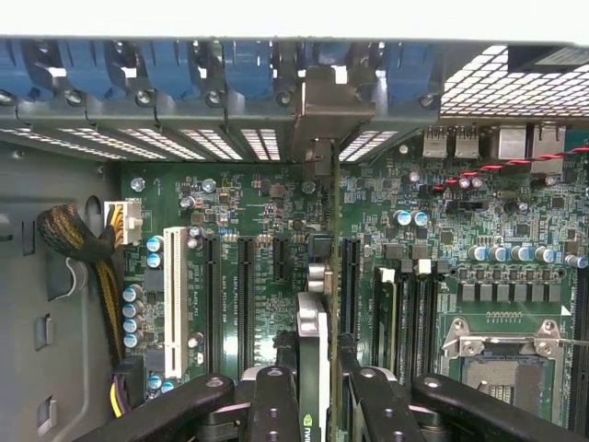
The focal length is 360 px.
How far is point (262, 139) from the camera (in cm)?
13.7
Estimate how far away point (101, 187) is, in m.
0.204
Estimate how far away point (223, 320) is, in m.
0.218
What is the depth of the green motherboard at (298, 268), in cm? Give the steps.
True size ≈ 27.4 cm
Endpoints: (124, 256), (576, 287)
Size in pixels = √((576 − 124)² + (287 − 256)²) = 453 px
Distance = focal length × true size / size in pixels = 360 × 27.4 / 453 = 21.8 cm
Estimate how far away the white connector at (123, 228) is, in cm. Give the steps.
True size ≈ 2.3 cm
Endpoints: (123, 201), (123, 244)
Size in pixels = 244 − 201 = 43 px
Distance = focal length × true size / size in pixels = 360 × 2.3 / 43 = 19.3 cm
